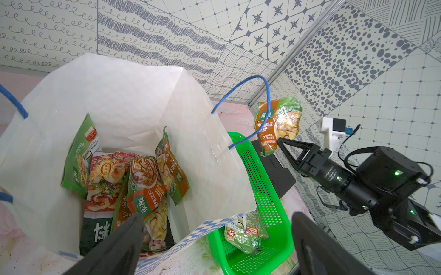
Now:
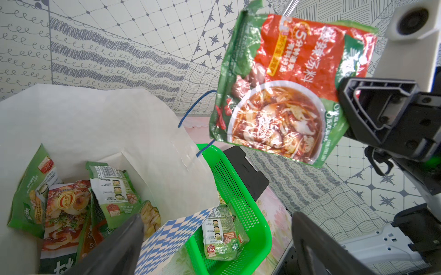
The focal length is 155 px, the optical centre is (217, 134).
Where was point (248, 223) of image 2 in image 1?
[270, 220]
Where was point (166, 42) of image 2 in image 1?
[206, 19]
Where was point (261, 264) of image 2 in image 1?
[280, 265]
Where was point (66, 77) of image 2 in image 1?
[109, 50]
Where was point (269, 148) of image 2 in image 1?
moved
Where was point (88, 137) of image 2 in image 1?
[126, 112]
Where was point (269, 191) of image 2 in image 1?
[294, 190]
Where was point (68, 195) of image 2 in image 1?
[108, 164]
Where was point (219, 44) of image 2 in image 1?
[262, 24]
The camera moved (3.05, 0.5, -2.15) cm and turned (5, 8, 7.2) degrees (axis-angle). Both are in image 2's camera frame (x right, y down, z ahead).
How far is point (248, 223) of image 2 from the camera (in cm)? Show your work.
Match in image 1: (270, 220)
Lens distortion: small, but non-square pixels can throw off triangulation
Estimated depth ~ 51.4 cm
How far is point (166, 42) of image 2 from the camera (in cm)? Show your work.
Match in image 1: (206, 19)
Lens distortion: small, but non-square pixels can throw off triangulation
Estimated depth ~ 55.5 cm
